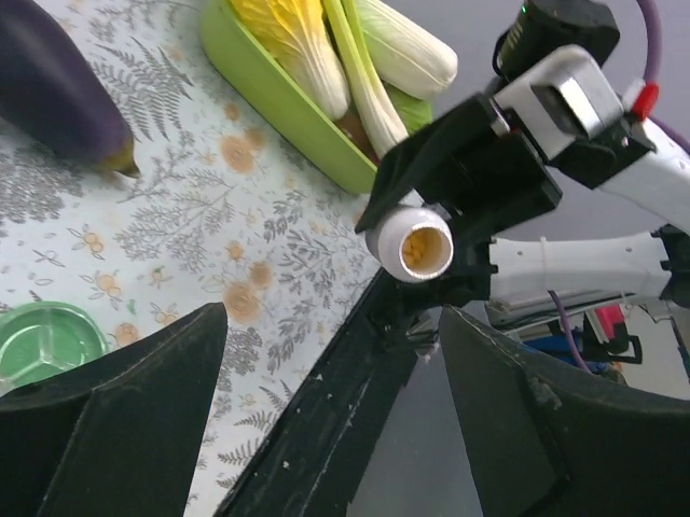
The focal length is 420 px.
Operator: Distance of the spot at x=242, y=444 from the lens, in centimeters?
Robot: Roughly 37.1 cm from the viewpoint.
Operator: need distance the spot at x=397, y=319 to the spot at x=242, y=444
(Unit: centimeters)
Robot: Roughly 29.8 cm.
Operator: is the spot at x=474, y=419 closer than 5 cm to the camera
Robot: no
